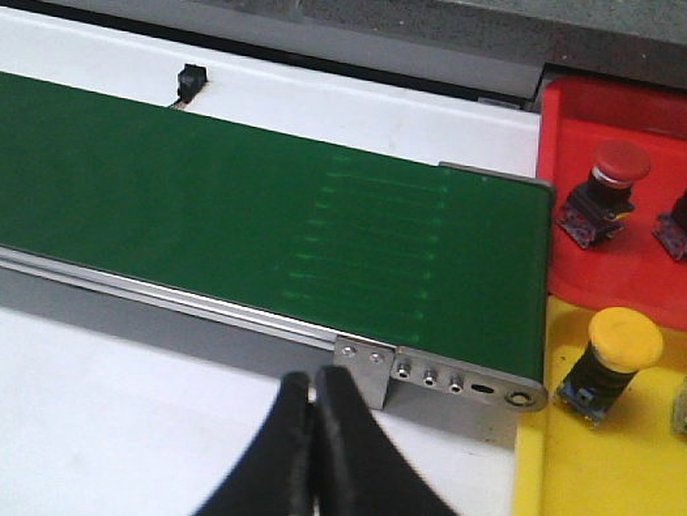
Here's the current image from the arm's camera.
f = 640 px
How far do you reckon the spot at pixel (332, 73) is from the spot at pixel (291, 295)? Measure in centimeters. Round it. Close to 32 centimeters.
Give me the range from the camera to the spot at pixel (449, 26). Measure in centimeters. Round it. Approximately 54 centimeters.
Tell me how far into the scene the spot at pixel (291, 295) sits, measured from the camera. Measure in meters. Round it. Estimated at 0.36 meters.
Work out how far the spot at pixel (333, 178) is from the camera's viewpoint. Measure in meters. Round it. The spot at pixel (333, 178) sits about 0.42 meters away.
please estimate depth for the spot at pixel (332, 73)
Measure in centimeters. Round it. Roughly 61 centimeters from the viewpoint.
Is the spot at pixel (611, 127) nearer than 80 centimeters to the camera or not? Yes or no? yes
